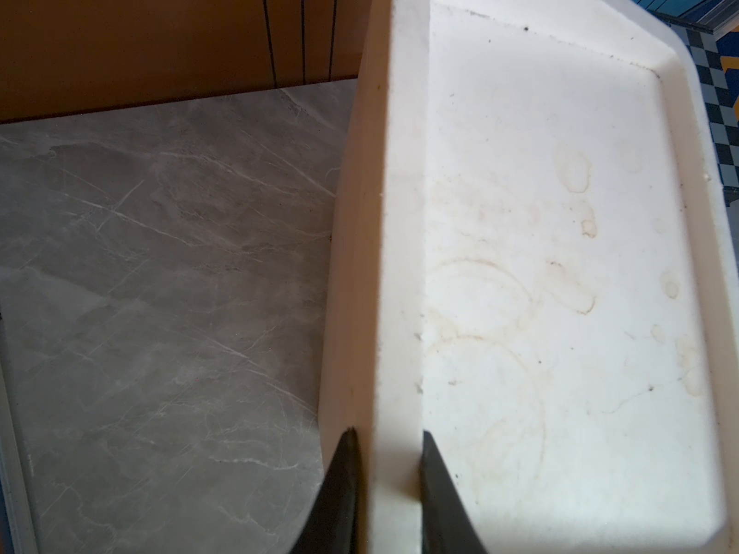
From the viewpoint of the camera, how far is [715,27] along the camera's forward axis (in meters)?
0.55

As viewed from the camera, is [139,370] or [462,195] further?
[139,370]

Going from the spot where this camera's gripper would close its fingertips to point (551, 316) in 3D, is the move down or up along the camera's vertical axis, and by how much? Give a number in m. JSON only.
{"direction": "up", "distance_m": 0.033}

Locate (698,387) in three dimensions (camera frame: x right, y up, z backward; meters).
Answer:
(0.163, -0.051, -0.141)

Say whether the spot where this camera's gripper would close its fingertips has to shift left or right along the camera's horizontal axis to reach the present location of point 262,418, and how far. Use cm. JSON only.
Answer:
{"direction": "left", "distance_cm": 11.6}

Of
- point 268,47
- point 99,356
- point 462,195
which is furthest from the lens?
point 268,47

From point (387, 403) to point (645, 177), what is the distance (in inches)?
7.41

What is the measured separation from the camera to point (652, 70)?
175mm

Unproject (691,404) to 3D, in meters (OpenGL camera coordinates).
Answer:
(0.156, -0.058, -0.138)

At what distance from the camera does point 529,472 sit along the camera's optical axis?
118 mm

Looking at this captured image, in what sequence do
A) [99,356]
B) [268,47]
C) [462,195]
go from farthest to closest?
[268,47] > [99,356] > [462,195]

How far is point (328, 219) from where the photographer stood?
1.228 ft

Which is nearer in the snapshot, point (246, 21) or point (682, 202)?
point (682, 202)

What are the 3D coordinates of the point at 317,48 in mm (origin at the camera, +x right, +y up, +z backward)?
(-62, 259, -379)

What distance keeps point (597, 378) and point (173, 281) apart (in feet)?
1.21

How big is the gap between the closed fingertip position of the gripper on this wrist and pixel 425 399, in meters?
0.03

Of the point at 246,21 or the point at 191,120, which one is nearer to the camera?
the point at 246,21

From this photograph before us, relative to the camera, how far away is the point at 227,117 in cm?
37.6

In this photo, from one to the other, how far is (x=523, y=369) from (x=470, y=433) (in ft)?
0.11

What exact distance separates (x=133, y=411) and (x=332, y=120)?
1.190 feet

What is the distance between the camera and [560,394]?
0.13 m

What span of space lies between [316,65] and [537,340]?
0.41 metres

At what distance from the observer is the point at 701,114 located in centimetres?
16.6

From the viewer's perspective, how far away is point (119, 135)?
35.4 centimetres

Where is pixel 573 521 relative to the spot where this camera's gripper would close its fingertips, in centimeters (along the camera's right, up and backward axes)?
(7.3, -4.1, -2.2)

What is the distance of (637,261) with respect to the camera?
147mm

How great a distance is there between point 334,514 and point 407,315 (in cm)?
4.4
